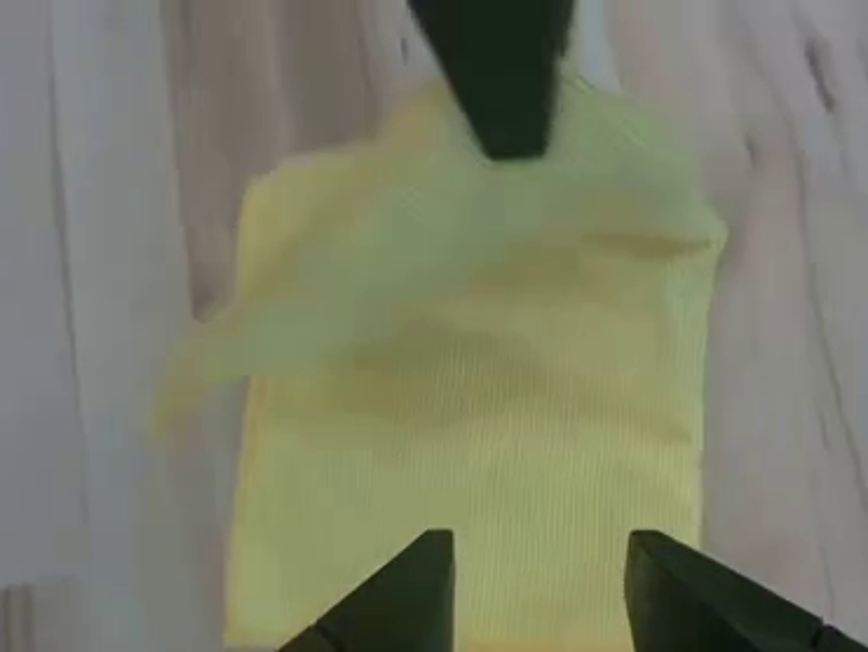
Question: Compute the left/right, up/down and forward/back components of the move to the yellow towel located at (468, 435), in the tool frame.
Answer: left 0.5 in, down 1.8 in, forward 6.5 in

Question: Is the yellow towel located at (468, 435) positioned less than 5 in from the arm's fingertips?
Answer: no

